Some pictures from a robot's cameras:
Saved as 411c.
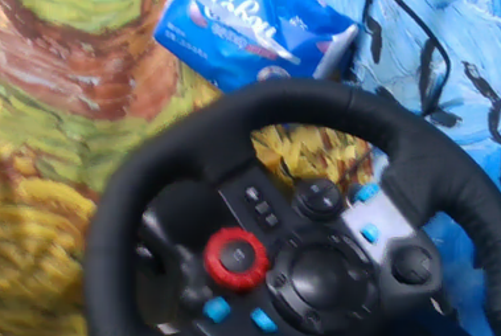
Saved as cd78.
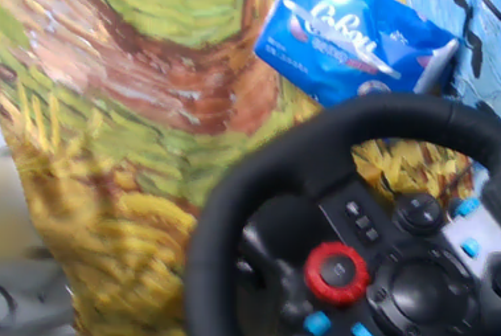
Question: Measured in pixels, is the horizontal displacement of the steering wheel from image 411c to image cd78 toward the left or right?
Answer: Right

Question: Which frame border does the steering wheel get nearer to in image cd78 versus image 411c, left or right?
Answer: Right

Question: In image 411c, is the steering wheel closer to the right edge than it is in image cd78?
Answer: No

